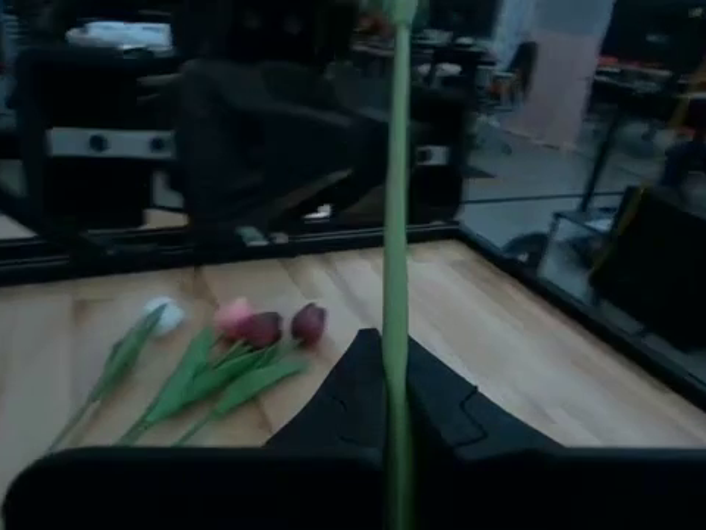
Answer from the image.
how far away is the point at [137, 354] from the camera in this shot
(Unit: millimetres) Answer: 406
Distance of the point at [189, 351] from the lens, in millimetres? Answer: 408
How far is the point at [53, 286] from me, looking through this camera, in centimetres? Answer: 47.9
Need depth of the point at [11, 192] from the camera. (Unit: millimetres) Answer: 444
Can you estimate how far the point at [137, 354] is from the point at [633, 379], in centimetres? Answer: 47.5
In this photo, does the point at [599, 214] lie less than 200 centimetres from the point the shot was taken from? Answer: No.
